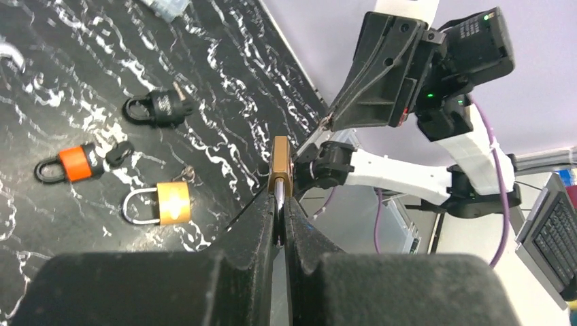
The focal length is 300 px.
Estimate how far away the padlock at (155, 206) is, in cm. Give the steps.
Real size ≈ 5.7 cm
Edge pixels: (153, 187), (157, 224)
Size in the image = √((157 − 153)² + (224 − 187)²) = 37 px
Distance from the camera = focal length × real size ÷ size in the image = 300 × 5.7 ÷ 37 = 46.2 cm
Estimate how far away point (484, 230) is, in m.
2.56
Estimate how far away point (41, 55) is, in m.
0.40
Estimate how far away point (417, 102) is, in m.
0.37
